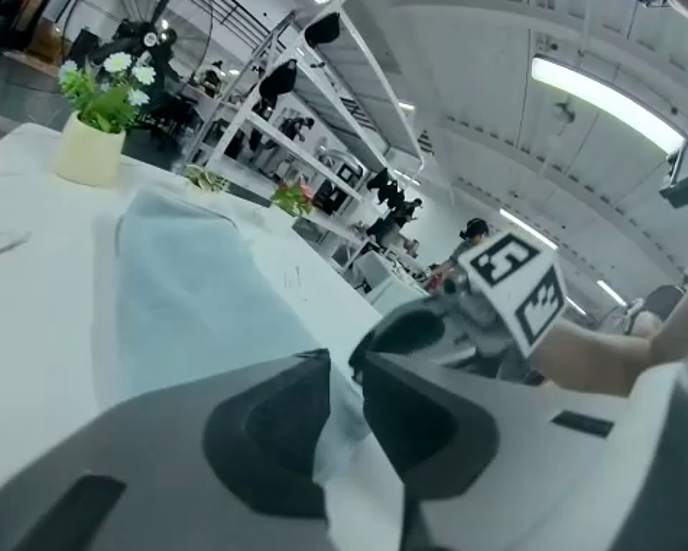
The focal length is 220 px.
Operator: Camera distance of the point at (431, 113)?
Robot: 2.520 metres.
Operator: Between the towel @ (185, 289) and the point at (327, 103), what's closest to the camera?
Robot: It's the towel @ (185, 289).
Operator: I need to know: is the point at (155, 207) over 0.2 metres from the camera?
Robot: yes
